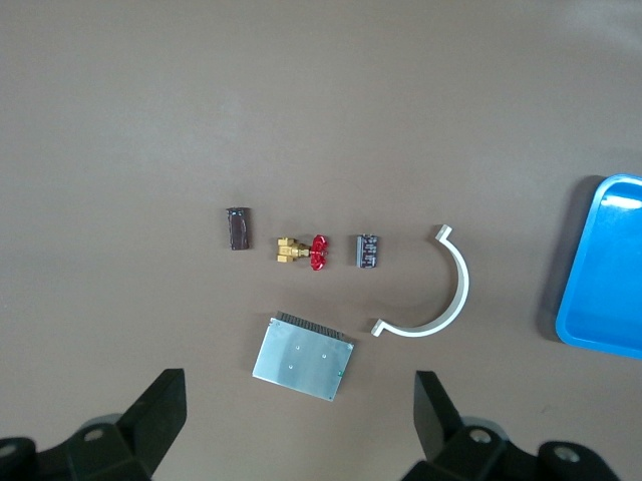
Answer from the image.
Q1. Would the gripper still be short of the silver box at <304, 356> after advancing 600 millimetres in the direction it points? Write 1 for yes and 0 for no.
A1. 0

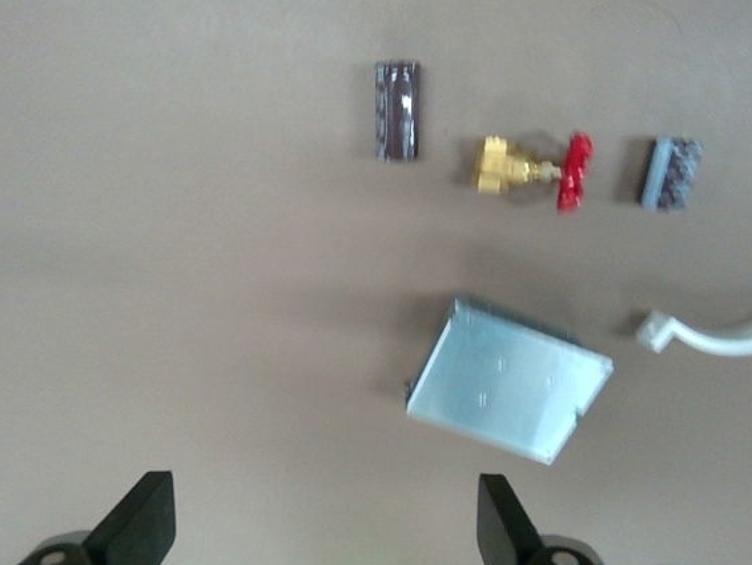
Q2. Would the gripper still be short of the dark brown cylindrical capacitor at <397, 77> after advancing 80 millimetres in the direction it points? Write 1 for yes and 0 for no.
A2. 1

